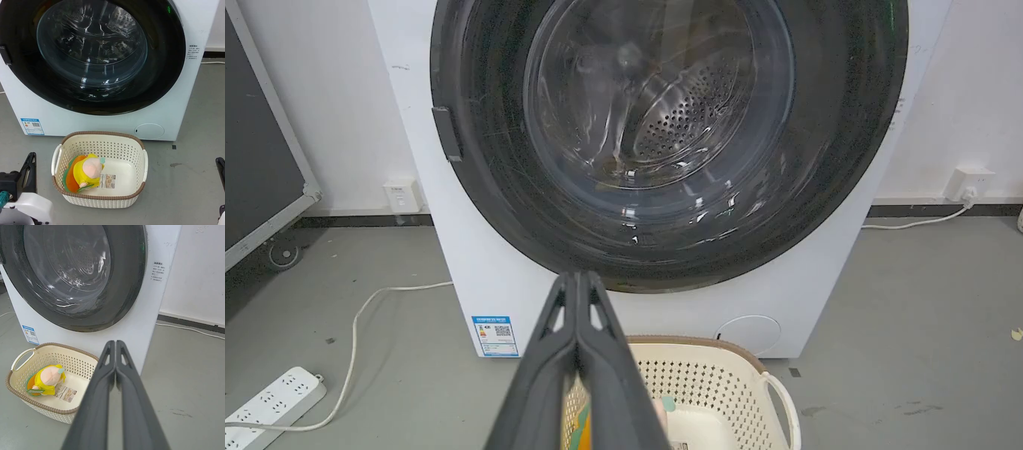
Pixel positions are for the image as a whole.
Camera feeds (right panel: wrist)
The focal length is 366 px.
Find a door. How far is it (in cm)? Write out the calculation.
Location: (486, 174)
Endpoints: (443, 146), (880, 146)
Size in pixels = 880 − 443 = 437 px
Real size ≈ 48.1 cm
Depth = focal length × real size ÷ size in pixels = 366 × 48.1 ÷ 437 = 40.3 cm
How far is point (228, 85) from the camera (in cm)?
80.9
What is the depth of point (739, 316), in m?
0.608
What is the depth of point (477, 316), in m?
0.641
